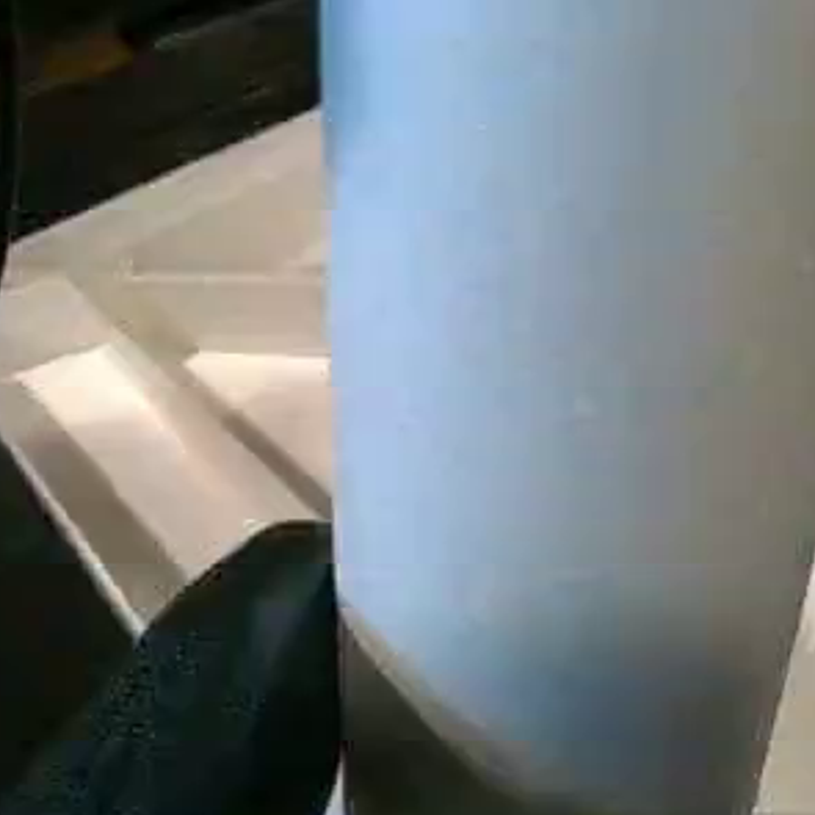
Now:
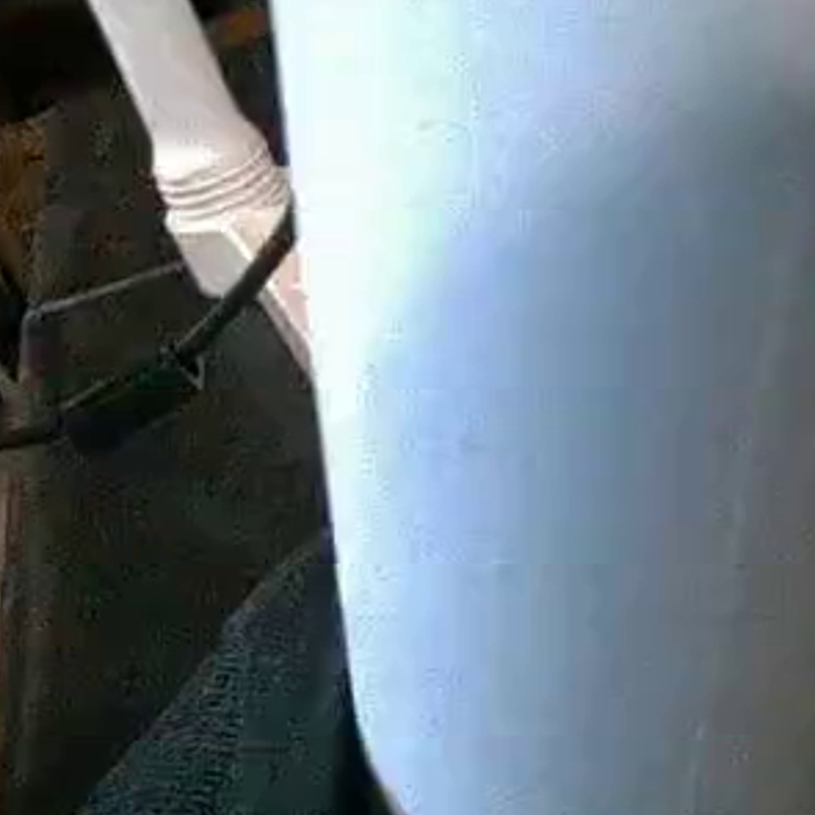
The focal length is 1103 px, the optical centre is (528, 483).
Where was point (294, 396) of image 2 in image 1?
[9, 497]
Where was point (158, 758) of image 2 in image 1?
on the gripper
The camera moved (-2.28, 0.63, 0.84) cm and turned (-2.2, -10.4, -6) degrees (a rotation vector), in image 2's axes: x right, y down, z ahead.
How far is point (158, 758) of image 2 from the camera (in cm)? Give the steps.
In image 1: it moves with the camera, so can't triangulate
Estimated depth: about 6.7 cm
